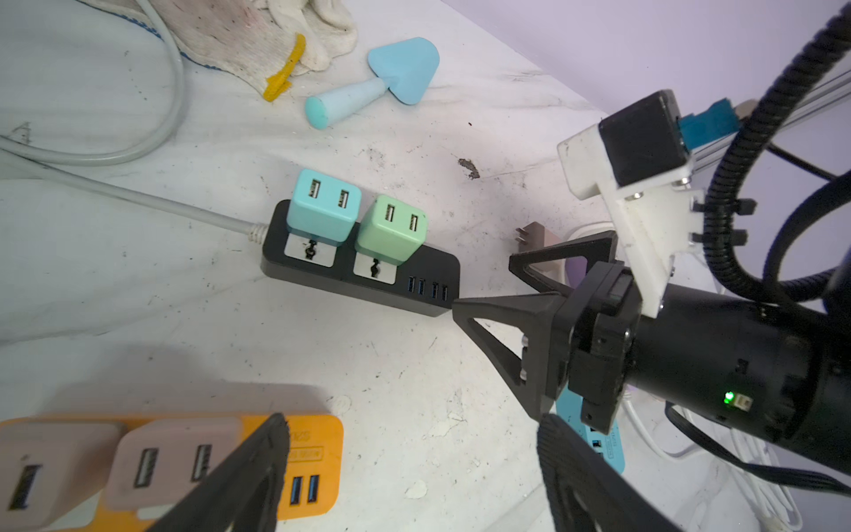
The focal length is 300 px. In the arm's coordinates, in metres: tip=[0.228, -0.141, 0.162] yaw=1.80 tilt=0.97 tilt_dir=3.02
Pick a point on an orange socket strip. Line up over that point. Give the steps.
Orange socket strip: at (317, 460)
Spot straight below the gripper: (334, 420)
Offset right in the picture: about -0.008 m
Offset up in the picture: about -0.020 m
Picture right, in the arm's axes = (cos(yaw), sin(yaw)) = (cos(1.80), sin(1.80)) = (-0.227, 0.974)
Picture up, in the arm's axes = (-sin(yaw), cos(yaw)) = (-0.974, -0.227)
Move = offset right * picture right + offset up * picture up = -0.008 * (-0.227, 0.974) + (-0.020) * (-0.974, -0.227) = (0.021, -0.003) m
Target = tip + move = (0.228, -0.141) + (0.021, -0.003) = (0.249, -0.144) m
Length of the move = sqrt(0.021^2 + (-0.003)^2) = 0.021 m
Lined up before the move (within 0.02 m)? 0.021 >= 0.02, so no
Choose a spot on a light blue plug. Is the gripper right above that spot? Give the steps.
Light blue plug: at (322, 207)
Spot straight below the gripper: (334, 420)
Offset right in the picture: about -0.028 m
Offset up in the picture: about 0.111 m
Picture right, in the arm's axes = (cos(yaw), sin(yaw)) = (cos(1.80), sin(1.80)) = (-0.227, 0.974)
Picture up, in the arm's axes = (-sin(yaw), cos(yaw)) = (-0.974, -0.227)
Move = offset right * picture right + offset up * picture up = -0.028 * (-0.227, 0.974) + 0.111 * (-0.974, -0.227) = (-0.102, -0.052) m
Target = tip + move = (0.228, -0.141) + (-0.102, -0.052) = (0.126, -0.193) m
Length of the move = sqrt((-0.102)^2 + (-0.052)^2) = 0.114 m
Lined up (within 0.02 m)? 0.114 >= 0.02, so no
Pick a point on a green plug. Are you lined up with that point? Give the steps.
Green plug: at (391, 231)
Spot straight below the gripper: (334, 420)
Offset right in the picture: about 0.017 m
Offset up in the picture: about 0.107 m
Picture right, in the arm's axes = (cos(yaw), sin(yaw)) = (cos(1.80), sin(1.80)) = (-0.227, 0.974)
Picture up, in the arm's axes = (-sin(yaw), cos(yaw)) = (-0.974, -0.227)
Move = offset right * picture right + offset up * picture up = 0.017 * (-0.227, 0.974) + 0.107 * (-0.974, -0.227) = (-0.108, -0.008) m
Target = tip + move = (0.228, -0.141) + (-0.108, -0.008) = (0.120, -0.149) m
Length of the move = sqrt((-0.108)^2 + (-0.008)^2) = 0.108 m
Lined up (within 0.02 m)? 0.108 >= 0.02, so no
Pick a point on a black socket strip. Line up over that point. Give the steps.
Black socket strip: at (438, 269)
Spot straight below the gripper: (334, 420)
Offset right in the picture: about 0.078 m
Offset up in the picture: about 0.108 m
Picture right, in the arm's axes = (cos(yaw), sin(yaw)) = (cos(1.80), sin(1.80)) = (-0.227, 0.974)
Picture up, in the arm's axes = (-sin(yaw), cos(yaw)) = (-0.974, -0.227)
Move = offset right * picture right + offset up * picture up = 0.078 * (-0.227, 0.974) + 0.108 * (-0.974, -0.227) = (-0.123, 0.051) m
Target = tip + move = (0.228, -0.141) + (-0.123, 0.051) = (0.105, -0.090) m
Length of the move = sqrt((-0.123)^2 + 0.051^2) = 0.133 m
Lined up before the move (within 0.02 m)? 0.133 >= 0.02, so no
